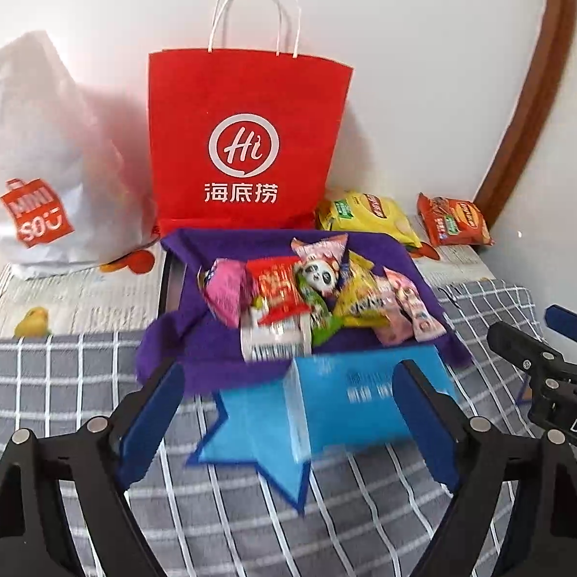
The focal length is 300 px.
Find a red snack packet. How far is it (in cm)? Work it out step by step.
Location: (273, 274)
Edges: (272, 257), (285, 318)
Span in pixels = √((285 − 272)² + (318 − 257)²) = 62 px
Physical span ≈ 6.4 cm
Depth = focal length × physical span / span in pixels = 300 × 6.4 / 62 = 31.0 cm
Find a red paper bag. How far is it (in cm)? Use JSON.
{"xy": [246, 125], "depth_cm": 31.1}
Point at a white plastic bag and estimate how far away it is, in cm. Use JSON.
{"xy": [43, 182], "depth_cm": 23.5}
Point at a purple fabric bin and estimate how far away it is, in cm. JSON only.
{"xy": [186, 334], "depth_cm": 30.7}
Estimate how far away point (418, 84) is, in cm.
39.5
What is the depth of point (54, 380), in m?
0.231
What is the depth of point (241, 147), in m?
0.331
